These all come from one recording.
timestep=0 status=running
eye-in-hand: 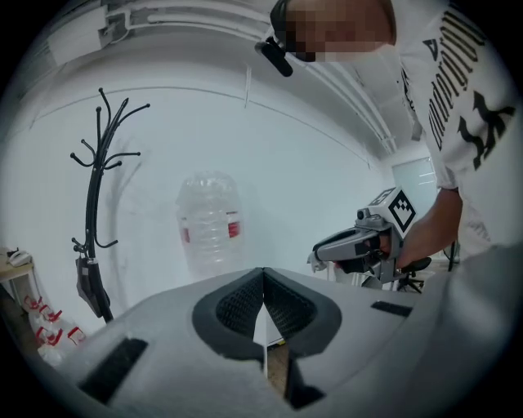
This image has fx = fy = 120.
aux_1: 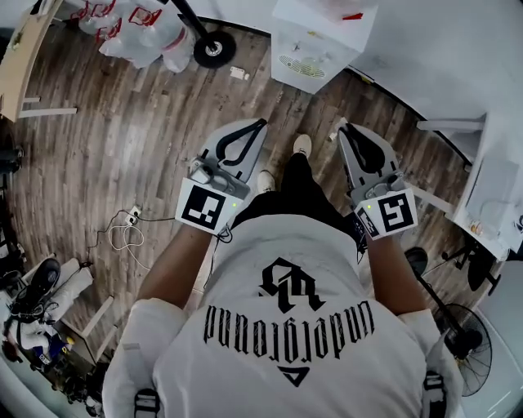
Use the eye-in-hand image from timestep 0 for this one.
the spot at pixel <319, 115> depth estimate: 123.9 cm
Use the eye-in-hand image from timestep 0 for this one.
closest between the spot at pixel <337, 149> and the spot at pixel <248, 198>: the spot at pixel <248, 198>
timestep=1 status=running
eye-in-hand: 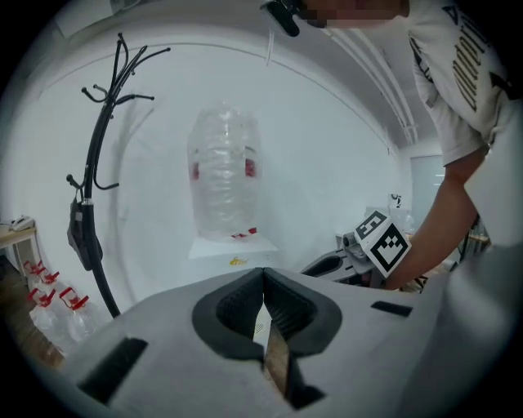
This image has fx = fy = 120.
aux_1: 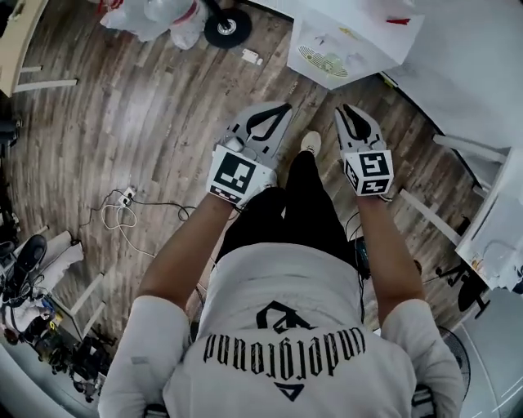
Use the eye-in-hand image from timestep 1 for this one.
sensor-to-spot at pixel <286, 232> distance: 78.0 cm
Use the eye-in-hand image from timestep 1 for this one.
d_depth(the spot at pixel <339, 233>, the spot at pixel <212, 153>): 66.3 cm
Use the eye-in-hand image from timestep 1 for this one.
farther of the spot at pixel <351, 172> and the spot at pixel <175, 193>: the spot at pixel <351, 172>
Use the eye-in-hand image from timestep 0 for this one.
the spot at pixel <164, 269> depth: 53.1 cm
